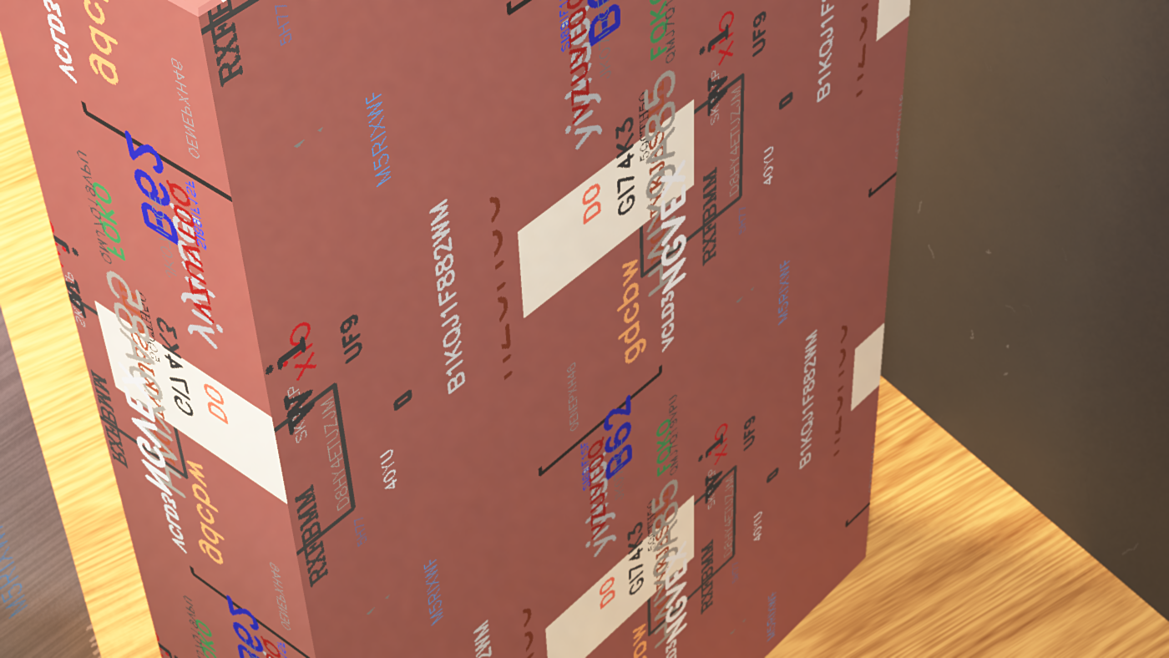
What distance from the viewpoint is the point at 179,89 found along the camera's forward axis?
1.112 ft

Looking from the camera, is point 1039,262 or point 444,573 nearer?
point 444,573

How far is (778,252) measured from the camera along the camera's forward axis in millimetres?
497

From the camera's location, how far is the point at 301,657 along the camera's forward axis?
428 millimetres

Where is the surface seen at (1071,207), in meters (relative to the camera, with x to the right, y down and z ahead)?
(0.122, -0.030, 0.560)

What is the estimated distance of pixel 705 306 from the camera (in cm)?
48.2

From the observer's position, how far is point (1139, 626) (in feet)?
1.97

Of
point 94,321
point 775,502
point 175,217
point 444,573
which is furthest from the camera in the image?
point 775,502

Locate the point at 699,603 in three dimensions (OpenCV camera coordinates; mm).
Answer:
(28, 67, 547)

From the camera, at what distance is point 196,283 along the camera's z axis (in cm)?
37.1

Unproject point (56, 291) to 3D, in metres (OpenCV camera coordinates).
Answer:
(-0.168, -0.012, 0.713)

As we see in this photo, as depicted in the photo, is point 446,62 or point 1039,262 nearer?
point 446,62

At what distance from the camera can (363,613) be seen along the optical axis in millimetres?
430

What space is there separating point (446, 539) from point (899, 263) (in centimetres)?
23.6

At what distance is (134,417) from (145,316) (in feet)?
0.11

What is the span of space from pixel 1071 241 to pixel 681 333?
13.6 centimetres

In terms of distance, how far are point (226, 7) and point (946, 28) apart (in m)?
0.29

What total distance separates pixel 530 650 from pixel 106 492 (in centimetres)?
20.4

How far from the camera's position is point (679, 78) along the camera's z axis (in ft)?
1.42

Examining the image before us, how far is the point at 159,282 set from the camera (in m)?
0.38

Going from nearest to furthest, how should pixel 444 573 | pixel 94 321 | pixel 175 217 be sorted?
1. pixel 175 217
2. pixel 94 321
3. pixel 444 573

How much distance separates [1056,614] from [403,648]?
0.743 ft
